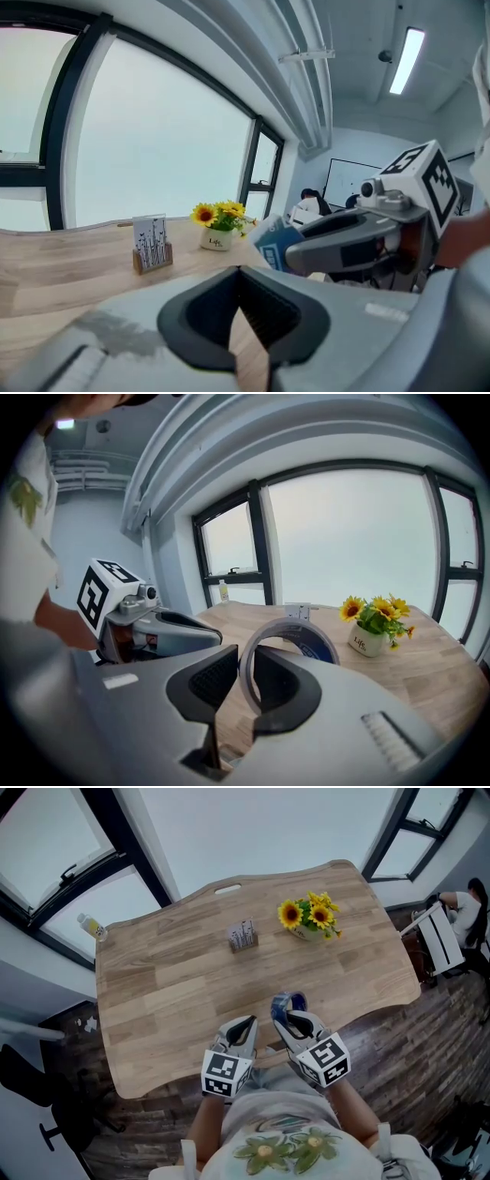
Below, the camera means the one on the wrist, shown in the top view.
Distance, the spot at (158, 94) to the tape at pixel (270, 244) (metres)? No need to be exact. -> Roughly 1.06 m in a straight line.
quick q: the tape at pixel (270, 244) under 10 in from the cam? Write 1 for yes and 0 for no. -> 1
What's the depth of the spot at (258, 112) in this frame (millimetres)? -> 1418 mm or so.
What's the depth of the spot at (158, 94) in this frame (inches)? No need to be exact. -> Its depth is about 27 in.
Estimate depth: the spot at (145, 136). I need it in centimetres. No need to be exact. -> Approximately 72 cm.
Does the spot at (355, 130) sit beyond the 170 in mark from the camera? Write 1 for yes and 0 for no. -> 0
